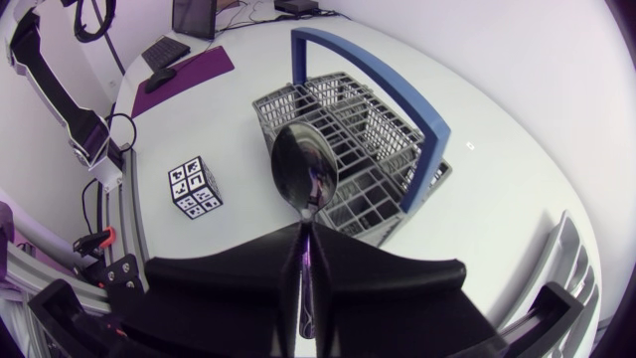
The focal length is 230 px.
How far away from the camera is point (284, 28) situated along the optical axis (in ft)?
2.513

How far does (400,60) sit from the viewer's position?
0.580 meters

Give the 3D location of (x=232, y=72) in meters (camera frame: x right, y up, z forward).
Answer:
(-0.218, 0.271, 0.575)

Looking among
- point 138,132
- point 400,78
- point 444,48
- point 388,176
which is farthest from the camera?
point 444,48

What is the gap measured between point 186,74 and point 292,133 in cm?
68.8

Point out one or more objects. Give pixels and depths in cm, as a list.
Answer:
- spoon (303, 169): 11.2 cm

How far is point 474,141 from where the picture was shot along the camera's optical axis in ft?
1.265

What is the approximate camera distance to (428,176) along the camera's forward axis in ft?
0.507

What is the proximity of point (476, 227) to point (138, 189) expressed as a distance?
617mm

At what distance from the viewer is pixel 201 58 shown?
666 mm

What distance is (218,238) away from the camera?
0.302 meters

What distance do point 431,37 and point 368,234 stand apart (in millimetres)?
705

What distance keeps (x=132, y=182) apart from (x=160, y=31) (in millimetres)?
2402

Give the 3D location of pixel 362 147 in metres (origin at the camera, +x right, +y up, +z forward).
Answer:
(0.055, 0.021, 0.230)

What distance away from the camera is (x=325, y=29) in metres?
0.737

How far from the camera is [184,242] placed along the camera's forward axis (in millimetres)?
297

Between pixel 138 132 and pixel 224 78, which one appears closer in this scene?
pixel 138 132

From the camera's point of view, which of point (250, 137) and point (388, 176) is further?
point (250, 137)
